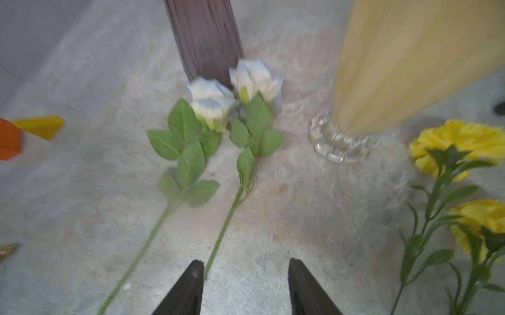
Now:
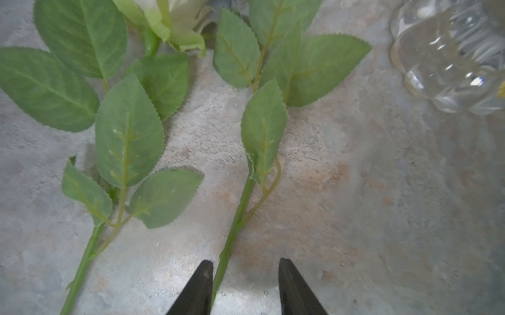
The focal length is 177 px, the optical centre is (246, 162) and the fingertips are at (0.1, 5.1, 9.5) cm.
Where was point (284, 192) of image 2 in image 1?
[256, 195]
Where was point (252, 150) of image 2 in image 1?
[241, 172]
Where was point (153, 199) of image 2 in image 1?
[195, 194]
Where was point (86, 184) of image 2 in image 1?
[171, 182]
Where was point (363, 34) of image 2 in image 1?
[297, 128]
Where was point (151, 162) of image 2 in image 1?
[197, 176]
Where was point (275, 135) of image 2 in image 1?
[250, 165]
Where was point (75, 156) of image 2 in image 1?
[165, 171]
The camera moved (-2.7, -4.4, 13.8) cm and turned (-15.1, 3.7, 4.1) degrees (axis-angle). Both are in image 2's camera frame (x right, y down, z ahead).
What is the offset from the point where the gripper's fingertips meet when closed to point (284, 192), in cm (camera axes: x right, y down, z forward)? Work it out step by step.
In image 1: (256, 195)
Lens distortion: small, but non-square pixels can throw off triangulation
Depth by eye ≈ 12.3 cm
Right of the camera ≈ 2.6 cm
Down from the camera ≈ 1.9 cm
Offset = (right, down, depth) - fingertips = (2.6, 1.9, 12.3) - (0.1, 5.1, 9.5) = (2.5, -3.2, 2.8) cm
Between the fingers? no
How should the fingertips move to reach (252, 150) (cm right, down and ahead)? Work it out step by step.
In image 1: (241, 172)
Lens distortion: small, but non-square pixels can throw off triangulation
Depth by eye ≈ 9.5 cm
Right of the camera = (x - centre x) * depth / focal length = (252 - 246) * 9.5 / 177 = 0.3 cm
Down from the camera = (y - centre y) * depth / focal length = (150 - 162) * 9.5 / 177 = -0.6 cm
Offset = (right, down, depth) - fingertips = (0.3, -0.6, 9.5) - (0.1, 5.1, 9.5) = (0.2, -5.7, 0.0) cm
Between the fingers? no
